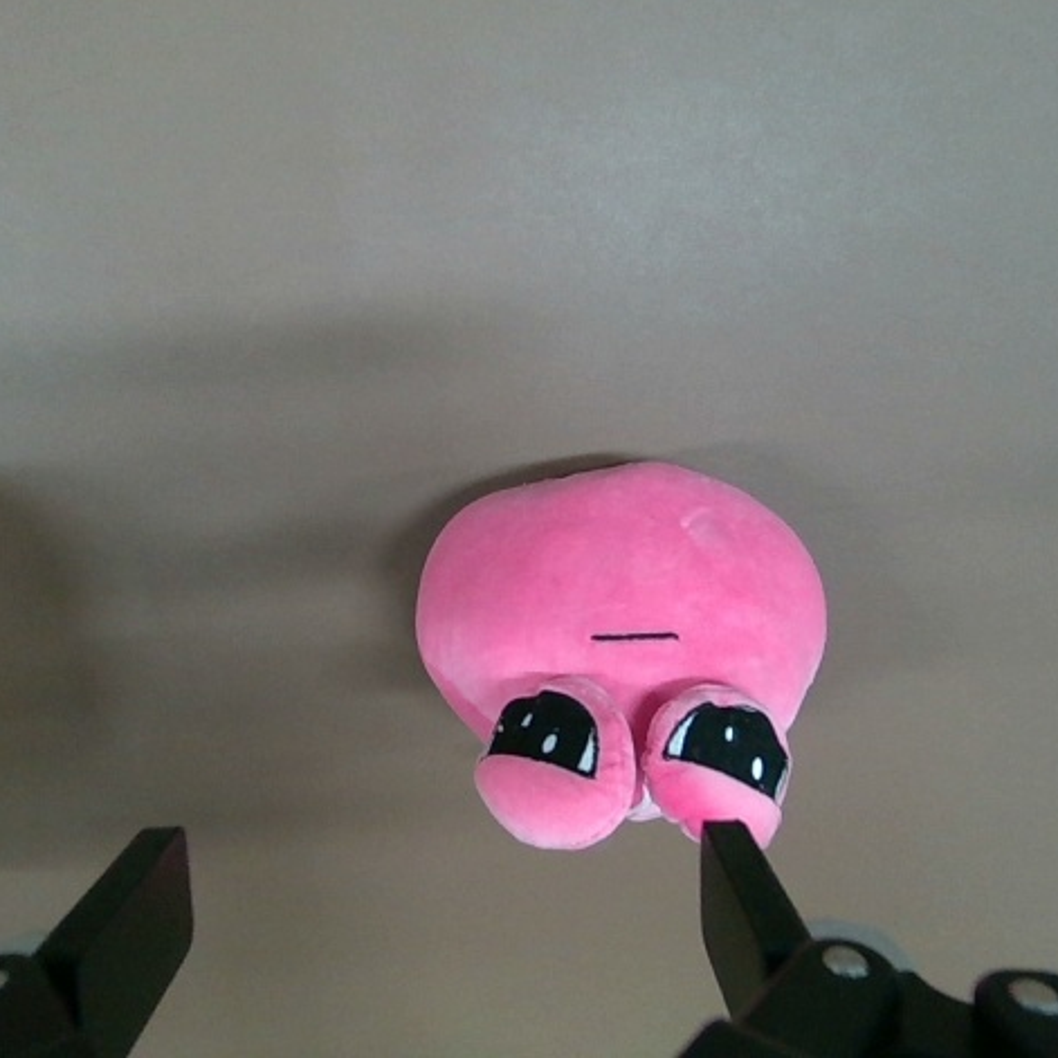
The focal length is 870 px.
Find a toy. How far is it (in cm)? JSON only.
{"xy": [621, 618], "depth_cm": 34.3}
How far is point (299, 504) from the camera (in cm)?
46.9
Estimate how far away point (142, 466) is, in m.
0.464
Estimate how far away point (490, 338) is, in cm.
44.2
